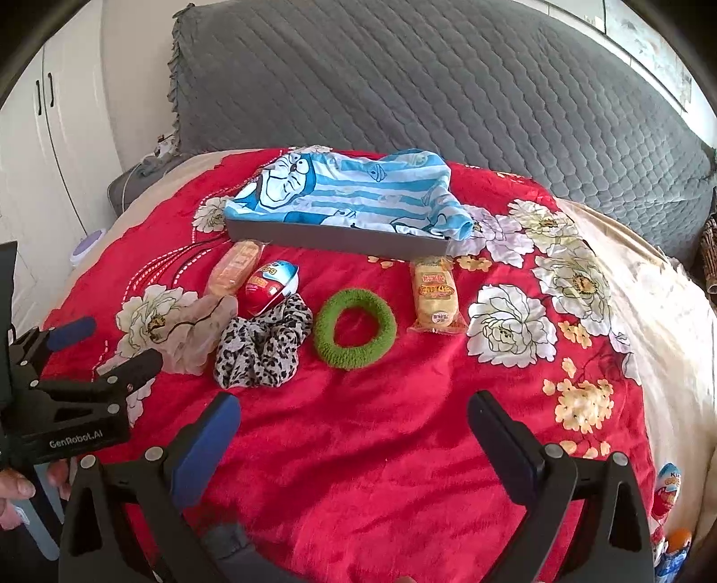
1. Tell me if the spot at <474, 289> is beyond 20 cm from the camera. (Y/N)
Y
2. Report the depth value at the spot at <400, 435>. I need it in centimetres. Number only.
18.7
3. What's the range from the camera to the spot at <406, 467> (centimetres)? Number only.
16.5
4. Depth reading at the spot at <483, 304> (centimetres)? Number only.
26.3
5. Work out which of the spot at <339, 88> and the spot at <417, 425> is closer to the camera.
spot at <417, 425>
